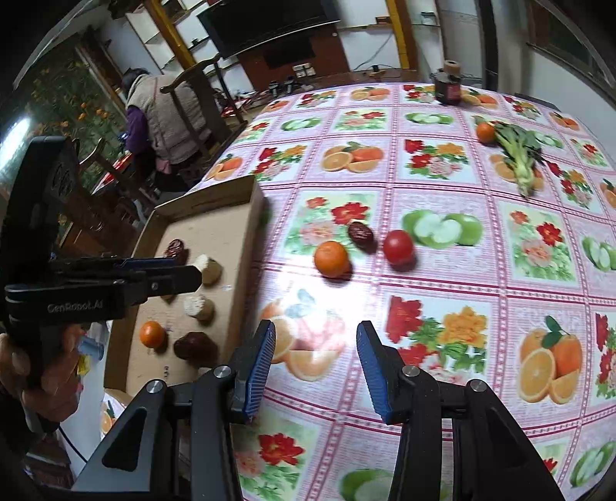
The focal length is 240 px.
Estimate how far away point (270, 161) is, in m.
0.37
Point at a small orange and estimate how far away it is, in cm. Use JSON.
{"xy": [152, 333], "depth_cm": 22.1}
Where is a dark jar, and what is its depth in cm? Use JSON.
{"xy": [449, 87], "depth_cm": 29.5}
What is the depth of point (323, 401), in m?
0.17
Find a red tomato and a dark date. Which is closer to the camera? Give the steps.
Red tomato: pixel (399, 246), depth: about 19.4 cm
Dark date: pixel (359, 234), depth: about 22.0 cm
Compare the depths: 19.4 < 22.0
Closer to the camera: red tomato
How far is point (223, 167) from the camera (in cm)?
40.1
